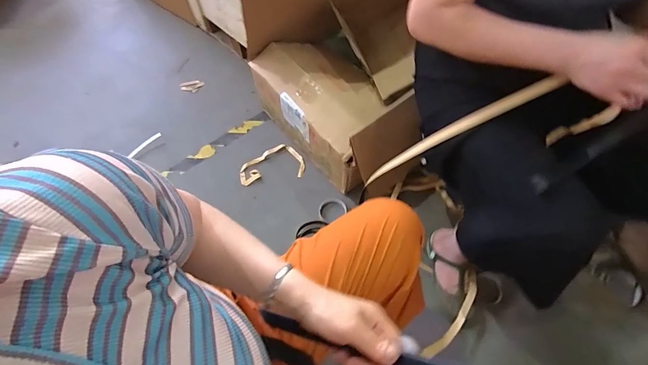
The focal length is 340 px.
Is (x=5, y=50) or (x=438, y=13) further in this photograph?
(x=5, y=50)

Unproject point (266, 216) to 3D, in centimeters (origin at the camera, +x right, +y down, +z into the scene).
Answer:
(-16.9, 9.9, 100.0)

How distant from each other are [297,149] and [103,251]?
0.948 metres

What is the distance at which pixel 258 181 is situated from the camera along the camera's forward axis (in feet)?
3.504

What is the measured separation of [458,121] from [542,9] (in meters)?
0.202

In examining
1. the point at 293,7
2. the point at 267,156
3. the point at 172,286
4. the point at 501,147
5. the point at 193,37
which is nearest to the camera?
the point at 172,286

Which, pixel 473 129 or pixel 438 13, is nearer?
pixel 438 13

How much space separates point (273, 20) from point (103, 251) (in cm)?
95.4

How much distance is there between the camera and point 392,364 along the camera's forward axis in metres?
0.321

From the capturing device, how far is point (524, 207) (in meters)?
0.553

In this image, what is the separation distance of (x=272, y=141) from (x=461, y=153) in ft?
2.202

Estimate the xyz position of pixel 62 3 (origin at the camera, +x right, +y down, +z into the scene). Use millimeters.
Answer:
(-1225, -841, 1598)

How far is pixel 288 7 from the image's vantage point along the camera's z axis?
0.988 m

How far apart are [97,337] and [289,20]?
3.349 ft

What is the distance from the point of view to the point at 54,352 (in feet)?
0.557

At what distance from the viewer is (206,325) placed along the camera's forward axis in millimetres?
250

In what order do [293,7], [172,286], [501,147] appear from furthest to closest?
[293,7] > [501,147] > [172,286]

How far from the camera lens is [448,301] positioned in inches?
33.70

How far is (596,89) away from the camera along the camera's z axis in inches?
18.67

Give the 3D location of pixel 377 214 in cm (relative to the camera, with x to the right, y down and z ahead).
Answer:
(8.8, 5.3, 57.1)

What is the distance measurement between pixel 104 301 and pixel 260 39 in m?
0.967

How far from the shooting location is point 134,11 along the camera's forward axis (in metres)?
1.580

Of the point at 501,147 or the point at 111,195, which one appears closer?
the point at 111,195
